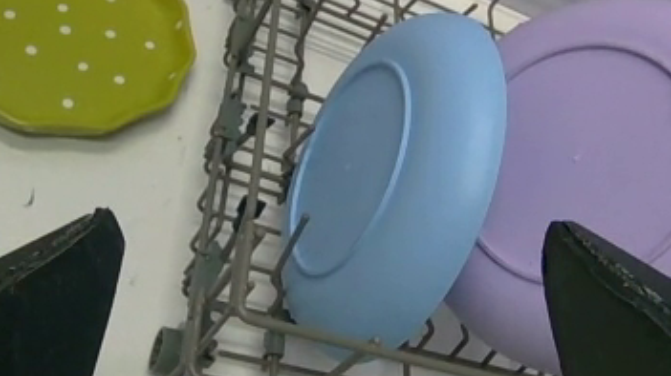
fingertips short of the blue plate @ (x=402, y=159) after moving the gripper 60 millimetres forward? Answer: Yep
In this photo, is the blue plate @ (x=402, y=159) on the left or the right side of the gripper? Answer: Right
